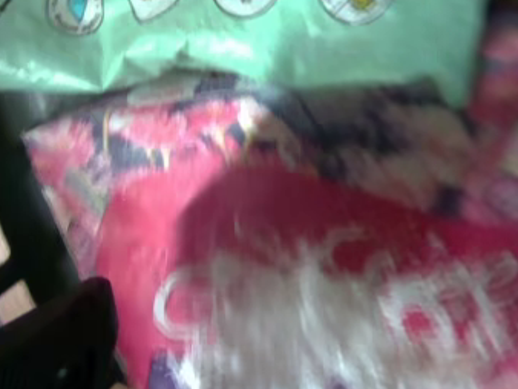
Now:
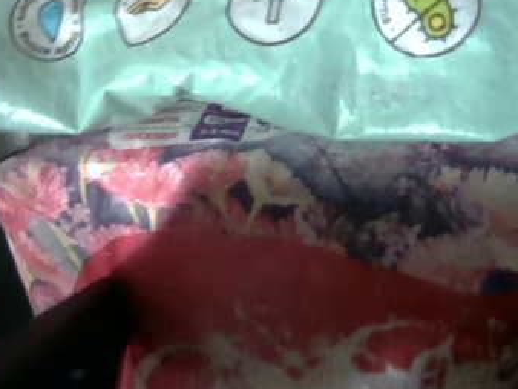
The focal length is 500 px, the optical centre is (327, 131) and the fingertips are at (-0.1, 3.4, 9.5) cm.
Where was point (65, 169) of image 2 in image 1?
[91, 125]
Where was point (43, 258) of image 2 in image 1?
[76, 201]
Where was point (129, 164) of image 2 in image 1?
[145, 116]
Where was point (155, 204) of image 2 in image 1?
[167, 146]
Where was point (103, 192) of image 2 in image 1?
[124, 141]
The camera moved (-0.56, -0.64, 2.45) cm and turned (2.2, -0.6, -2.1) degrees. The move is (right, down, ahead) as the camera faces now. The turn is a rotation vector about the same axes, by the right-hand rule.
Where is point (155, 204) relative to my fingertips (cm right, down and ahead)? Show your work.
In image 1: (167, 146)
Lens distortion: small
Without the rotation = (167, 146) rotated by (-2.2, 0.6, 2.1) degrees = (172, 159)
Shift in y = 159 - 204 = -45 px
Pixels from centre = 159 - 131 = 28 px
Depth = (focal length * move down - pixels from centre * move ahead) / shift = (500 * (-0.64) - 28 * 2.45) / (-45) = (-320 - 68.6) / (-45) = -388.6 / (-45) = 8.6 cm
Right of the camera = (x - centre x) * depth / focal length = (155 - 327) * 8.6 / 500 = -3.0 cm
Down from the camera = (y - centre y) * depth / focal length = (204 - 131) * 8.6 / 500 = 1.3 cm
Offset = (right, down, depth) - fingertips = (-3.0, 1.3, 8.6) - (-0.1, 3.4, 9.5) = (-2.9, -2.1, -0.9) cm
Between the fingers? no
